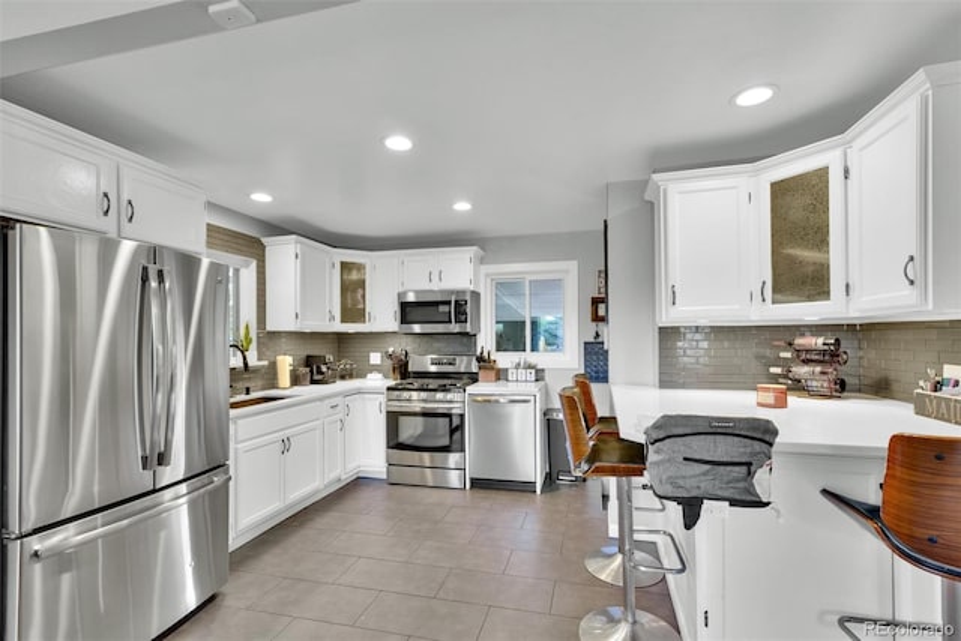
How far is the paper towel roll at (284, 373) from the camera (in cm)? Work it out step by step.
Opposite edges: (284, 354), (284, 388)
Physical size ≈ 29.3 cm
Apparent size = 388 − 354 = 34 px
Focal length ≈ 450 px
Depth = focal length × physical size ÷ apparent size = 450 × 29.3 ÷ 34 = 387.8 cm
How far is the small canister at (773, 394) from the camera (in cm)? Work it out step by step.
Opposite edges: (756, 396), (787, 396)
Physical size ≈ 15.3 cm
Apparent size = 787 − 756 = 31 px
Depth = focal length × physical size ÷ apparent size = 450 × 15.3 ÷ 31 = 222.1 cm
